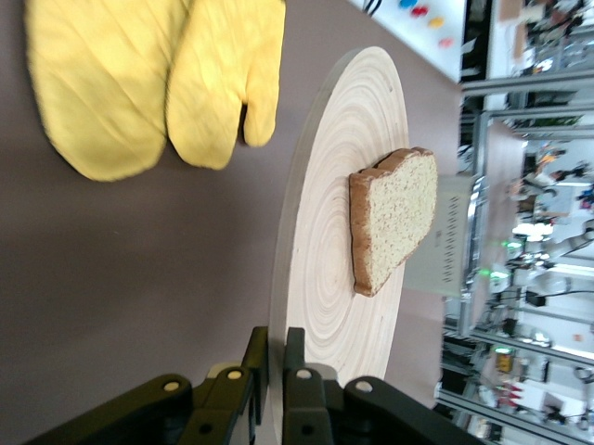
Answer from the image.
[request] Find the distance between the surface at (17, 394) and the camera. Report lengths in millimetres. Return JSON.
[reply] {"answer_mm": 246}
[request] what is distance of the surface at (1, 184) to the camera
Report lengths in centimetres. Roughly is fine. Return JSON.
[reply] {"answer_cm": 23}
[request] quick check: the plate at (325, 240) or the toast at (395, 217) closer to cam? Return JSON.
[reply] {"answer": "plate"}
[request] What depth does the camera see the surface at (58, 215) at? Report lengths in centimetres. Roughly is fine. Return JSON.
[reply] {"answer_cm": 25}
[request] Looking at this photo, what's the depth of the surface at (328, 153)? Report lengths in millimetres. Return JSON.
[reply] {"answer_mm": 202}
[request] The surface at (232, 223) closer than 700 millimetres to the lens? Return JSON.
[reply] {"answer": true}
